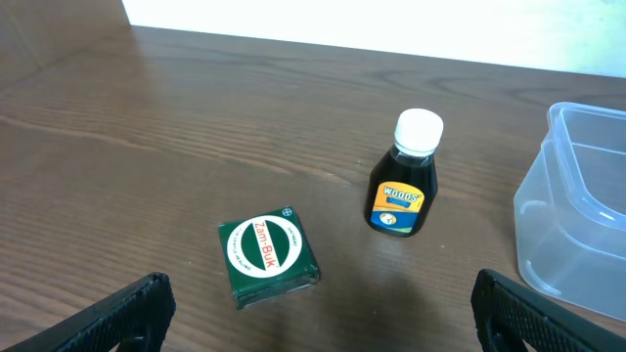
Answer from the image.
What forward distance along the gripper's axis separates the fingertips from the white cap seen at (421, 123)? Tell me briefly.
About 138 mm along the axis.
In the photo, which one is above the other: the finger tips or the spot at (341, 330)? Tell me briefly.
In the photo, the finger tips are above the spot at (341, 330).
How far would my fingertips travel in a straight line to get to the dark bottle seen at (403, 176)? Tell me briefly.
159 mm from the fingertips.
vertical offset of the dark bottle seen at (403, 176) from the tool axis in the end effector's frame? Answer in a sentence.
Move 31 mm down.
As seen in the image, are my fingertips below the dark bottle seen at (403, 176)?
Yes.
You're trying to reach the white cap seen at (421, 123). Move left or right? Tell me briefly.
Right, judging by the image.
